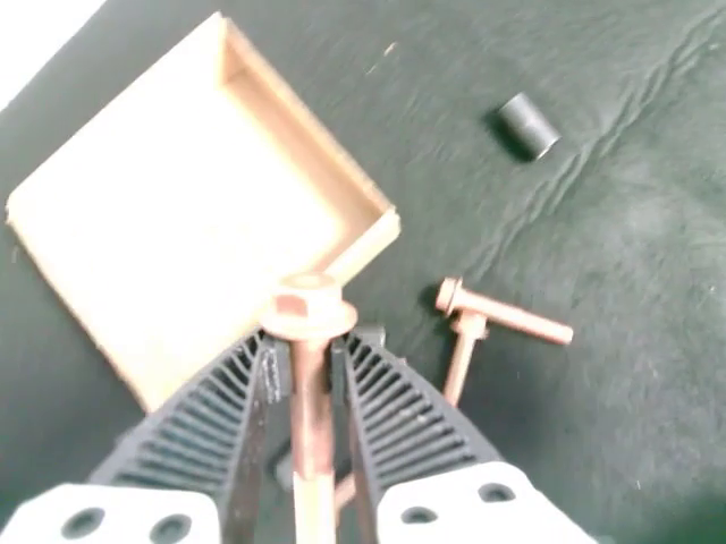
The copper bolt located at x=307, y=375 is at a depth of 12cm.
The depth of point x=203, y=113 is 32cm.
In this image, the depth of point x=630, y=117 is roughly 29cm.
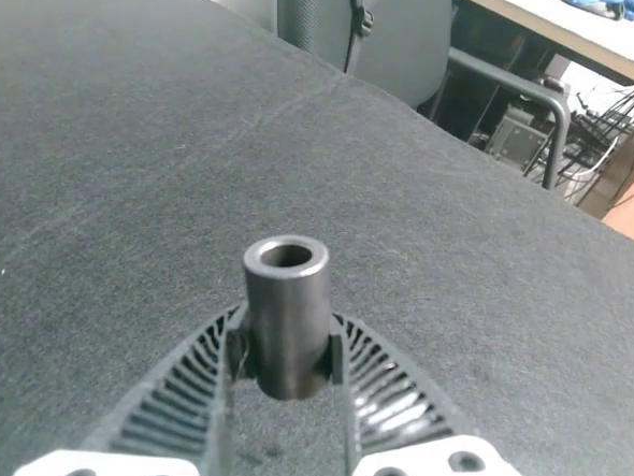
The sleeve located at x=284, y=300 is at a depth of 10cm.
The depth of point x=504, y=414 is 25cm.
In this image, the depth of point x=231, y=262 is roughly 27cm.
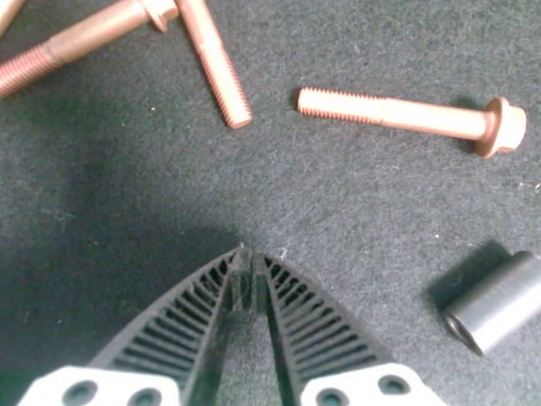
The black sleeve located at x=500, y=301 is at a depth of 13cm.
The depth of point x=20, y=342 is 14cm.
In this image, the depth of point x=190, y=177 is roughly 15cm.
